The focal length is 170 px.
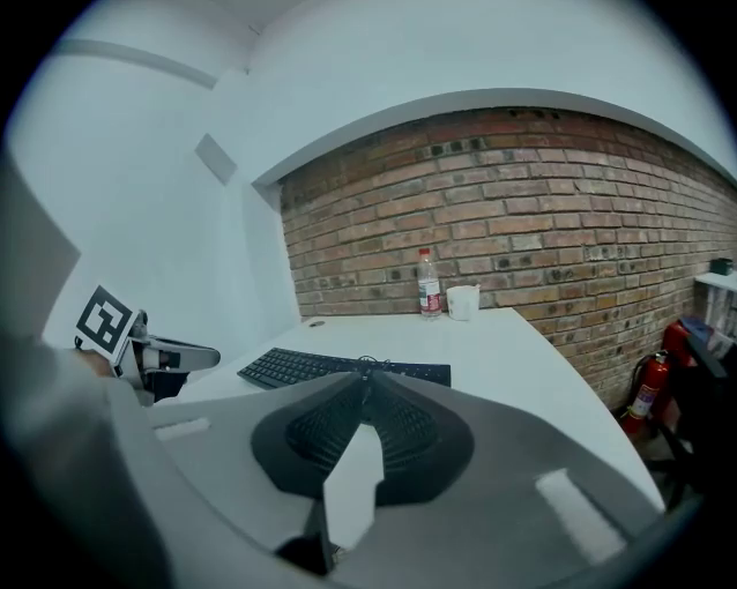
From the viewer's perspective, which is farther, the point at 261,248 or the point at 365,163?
the point at 261,248

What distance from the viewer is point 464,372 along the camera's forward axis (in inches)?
10.57

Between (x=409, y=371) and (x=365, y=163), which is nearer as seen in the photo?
(x=409, y=371)

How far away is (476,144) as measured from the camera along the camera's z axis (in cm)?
40.5

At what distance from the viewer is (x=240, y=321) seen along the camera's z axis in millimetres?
695

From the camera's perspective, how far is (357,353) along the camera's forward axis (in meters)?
0.408

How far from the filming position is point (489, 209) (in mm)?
447

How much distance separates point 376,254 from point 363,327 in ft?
0.856

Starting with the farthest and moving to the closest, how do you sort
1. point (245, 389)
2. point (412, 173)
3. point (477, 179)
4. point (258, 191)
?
point (258, 191)
point (412, 173)
point (477, 179)
point (245, 389)

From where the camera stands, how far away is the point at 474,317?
0.462 meters

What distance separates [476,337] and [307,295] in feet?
2.238

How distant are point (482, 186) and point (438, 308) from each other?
0.413 meters

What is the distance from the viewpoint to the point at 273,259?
28.32 inches

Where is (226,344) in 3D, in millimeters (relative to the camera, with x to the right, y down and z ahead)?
(-611, 221, 625)

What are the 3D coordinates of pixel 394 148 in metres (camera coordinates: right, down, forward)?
(0.092, -0.514, 0.505)

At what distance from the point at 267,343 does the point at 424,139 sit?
0.887 metres

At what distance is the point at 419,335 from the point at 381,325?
151mm

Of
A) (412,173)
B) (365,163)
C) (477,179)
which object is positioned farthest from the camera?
(365,163)

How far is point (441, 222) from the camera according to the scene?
51.3cm

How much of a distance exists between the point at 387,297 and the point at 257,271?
1.764 feet

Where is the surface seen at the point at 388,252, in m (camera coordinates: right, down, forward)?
(0.071, -0.148, 0.602)

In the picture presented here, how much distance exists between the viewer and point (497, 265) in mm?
474
